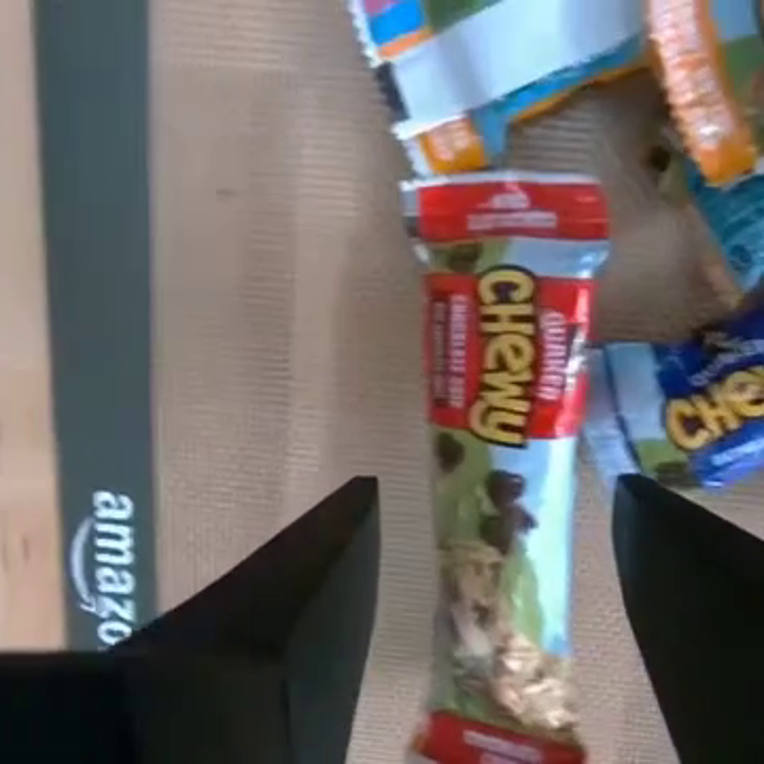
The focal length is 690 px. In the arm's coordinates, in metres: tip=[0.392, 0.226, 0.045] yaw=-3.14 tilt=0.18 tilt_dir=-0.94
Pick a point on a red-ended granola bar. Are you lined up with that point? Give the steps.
Red-ended granola bar: pixel (495, 457)
Going straight down, the gripper lands at: (496, 466)
Error right in the image: about -0.001 m
Error up in the image: about 0.001 m
Image right, in the arm's axes = (cos(yaw), sin(yaw)) = (cos(-3.14), sin(-3.14)) = (-1.000, -0.002)
Image up, in the arm's axes = (-sin(yaw), cos(yaw)) = (0.002, -1.000)
Move = error right * image right + error up * image up = -0.001 * (-1.000, -0.002) + 0.001 * (0.002, -1.000) = (0.001, -0.001) m
Goal = tip + move = (0.392, 0.226) + (0.001, -0.001) = (0.393, 0.225) m
Length of the move = sqrt(0.001^2 + (-0.001)^2) = 0.001 m
Lined up (within 0.02 m)? 0.001 < 0.02, so yes
